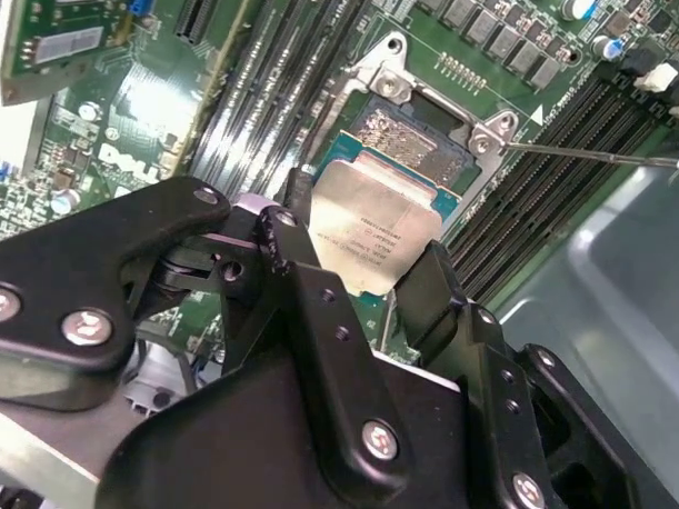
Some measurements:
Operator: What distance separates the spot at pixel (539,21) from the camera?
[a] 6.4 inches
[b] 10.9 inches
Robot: [a] 6.4 inches
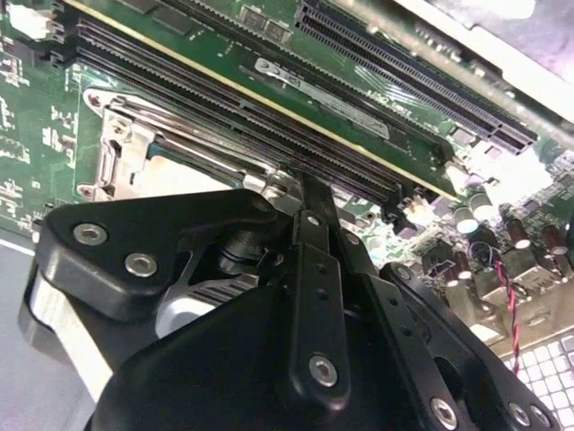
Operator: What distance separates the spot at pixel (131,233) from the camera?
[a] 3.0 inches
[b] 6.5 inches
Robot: [a] 3.0 inches
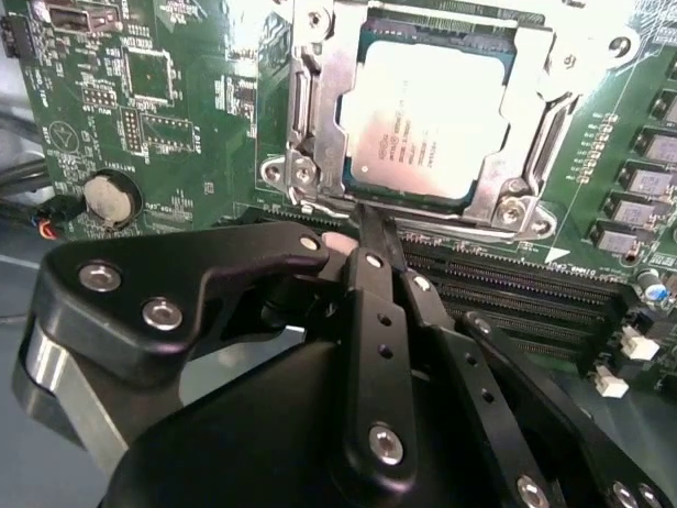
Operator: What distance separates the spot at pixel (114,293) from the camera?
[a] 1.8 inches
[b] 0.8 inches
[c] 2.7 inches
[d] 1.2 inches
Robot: [c] 2.7 inches
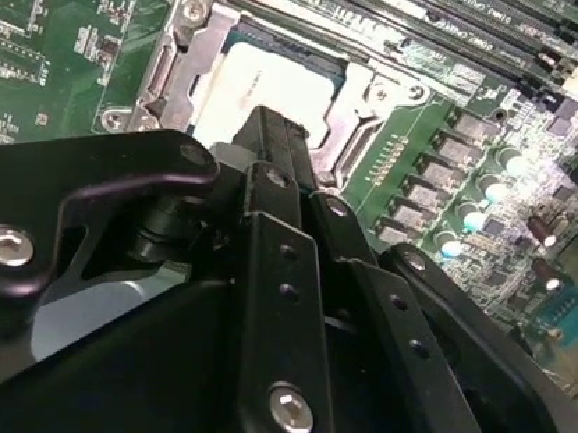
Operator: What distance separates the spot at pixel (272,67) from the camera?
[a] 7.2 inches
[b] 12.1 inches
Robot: [a] 7.2 inches
